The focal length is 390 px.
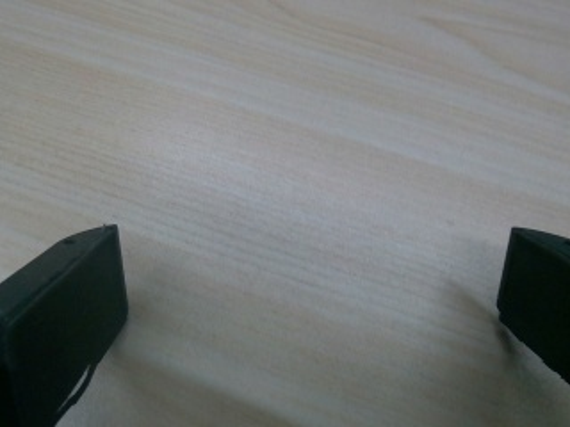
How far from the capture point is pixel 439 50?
0.480 feet

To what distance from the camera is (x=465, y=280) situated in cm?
10.5

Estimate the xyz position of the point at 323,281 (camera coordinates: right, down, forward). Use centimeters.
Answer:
(1.0, 1.8, 10.3)

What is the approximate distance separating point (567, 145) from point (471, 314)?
0.234ft

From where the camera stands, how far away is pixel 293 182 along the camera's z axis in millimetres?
117

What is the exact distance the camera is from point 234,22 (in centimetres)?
14.9

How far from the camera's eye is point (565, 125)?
0.13 m

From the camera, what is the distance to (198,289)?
0.331 ft

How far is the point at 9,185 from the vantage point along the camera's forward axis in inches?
4.40

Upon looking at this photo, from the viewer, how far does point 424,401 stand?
9.1cm

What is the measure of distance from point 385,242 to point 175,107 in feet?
0.26

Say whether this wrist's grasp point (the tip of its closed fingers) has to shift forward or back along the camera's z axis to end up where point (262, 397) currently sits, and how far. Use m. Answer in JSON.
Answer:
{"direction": "back", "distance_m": 0.022}

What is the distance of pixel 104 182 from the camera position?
0.11 metres

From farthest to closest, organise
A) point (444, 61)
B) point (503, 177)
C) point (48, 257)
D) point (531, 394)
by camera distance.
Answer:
1. point (444, 61)
2. point (503, 177)
3. point (531, 394)
4. point (48, 257)

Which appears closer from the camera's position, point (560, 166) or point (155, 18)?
point (560, 166)

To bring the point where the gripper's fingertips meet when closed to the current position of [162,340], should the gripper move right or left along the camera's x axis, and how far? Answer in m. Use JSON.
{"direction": "left", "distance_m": 0.037}

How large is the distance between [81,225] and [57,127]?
3.8cm

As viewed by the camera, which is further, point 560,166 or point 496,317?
point 560,166

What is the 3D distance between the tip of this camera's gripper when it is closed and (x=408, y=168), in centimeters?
3.9

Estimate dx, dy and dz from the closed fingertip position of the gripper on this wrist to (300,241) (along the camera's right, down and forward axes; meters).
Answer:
(-0.002, 0.001, -0.004)

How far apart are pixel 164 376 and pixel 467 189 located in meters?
0.10

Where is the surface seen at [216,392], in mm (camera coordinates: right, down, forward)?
(-16, 42, 90)

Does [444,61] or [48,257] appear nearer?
[48,257]

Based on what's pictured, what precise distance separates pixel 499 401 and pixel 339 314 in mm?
42

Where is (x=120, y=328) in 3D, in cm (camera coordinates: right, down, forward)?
(-3.9, 2.8, 9.2)

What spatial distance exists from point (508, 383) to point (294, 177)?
0.08 m

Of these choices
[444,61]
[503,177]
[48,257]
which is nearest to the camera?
[48,257]
